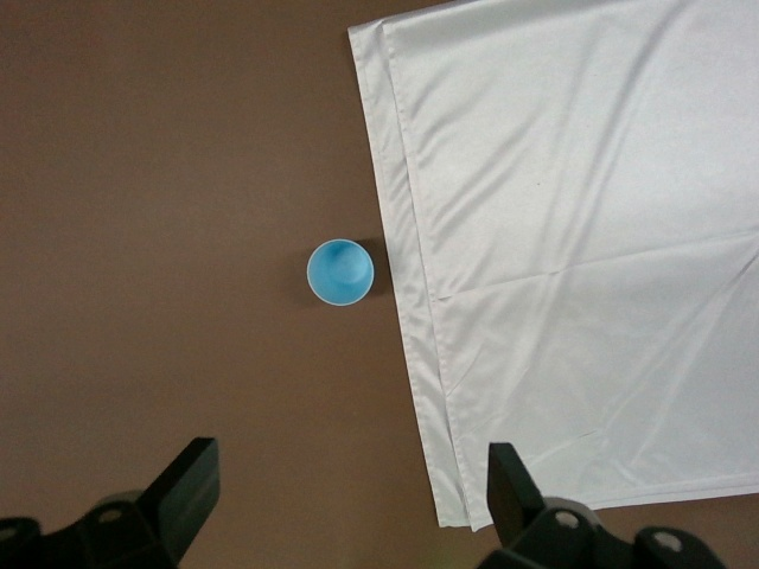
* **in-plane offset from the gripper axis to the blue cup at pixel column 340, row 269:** left by 4.4 cm; up by 5.0 cm
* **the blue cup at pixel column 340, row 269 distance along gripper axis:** 42.8 cm
